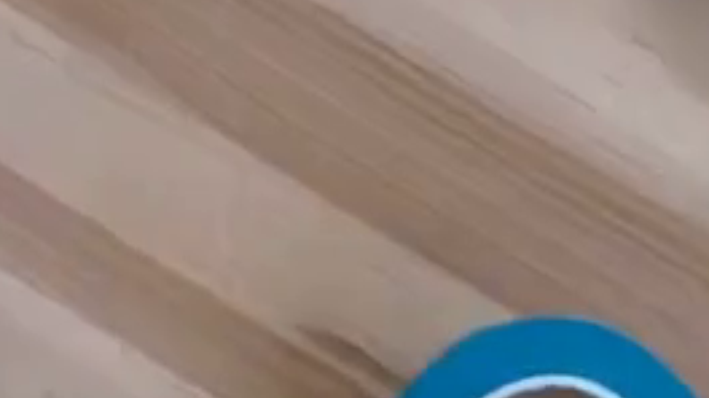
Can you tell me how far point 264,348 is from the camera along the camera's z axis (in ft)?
0.548

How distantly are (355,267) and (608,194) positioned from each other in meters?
0.051

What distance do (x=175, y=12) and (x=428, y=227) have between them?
0.208 feet

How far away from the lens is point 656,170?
0.167 m

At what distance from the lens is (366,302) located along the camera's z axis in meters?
0.167

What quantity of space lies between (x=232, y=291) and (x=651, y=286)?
8.1 cm

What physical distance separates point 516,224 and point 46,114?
9.2 cm

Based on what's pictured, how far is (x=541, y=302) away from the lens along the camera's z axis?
165 millimetres

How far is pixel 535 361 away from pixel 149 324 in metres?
0.075

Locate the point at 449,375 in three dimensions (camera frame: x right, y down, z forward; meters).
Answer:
(0.016, 0.028, 0.139)

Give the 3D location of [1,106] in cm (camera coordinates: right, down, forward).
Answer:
(-6.6, -1.7, 17.8)

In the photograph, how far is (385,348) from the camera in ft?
0.542

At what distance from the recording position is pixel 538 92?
0.171 meters

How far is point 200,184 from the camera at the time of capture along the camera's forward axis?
0.173 metres

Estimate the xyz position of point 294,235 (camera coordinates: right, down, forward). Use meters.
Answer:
(-0.011, 0.007, 0.170)

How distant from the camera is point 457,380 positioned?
13.8cm

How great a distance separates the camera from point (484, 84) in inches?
6.76
